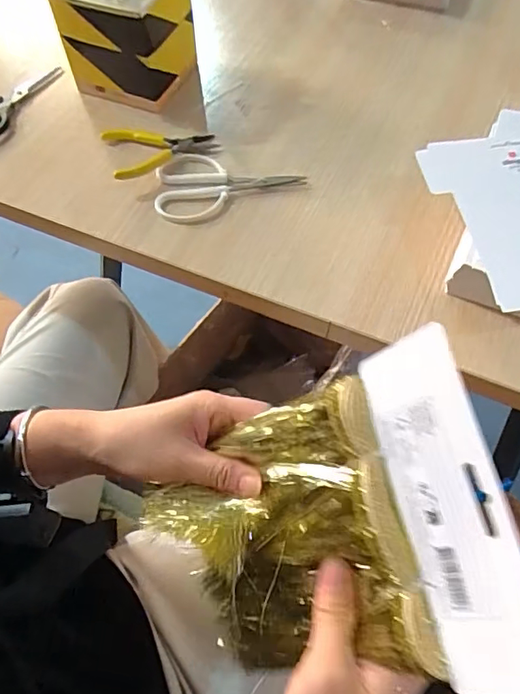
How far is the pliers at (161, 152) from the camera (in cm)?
52.2
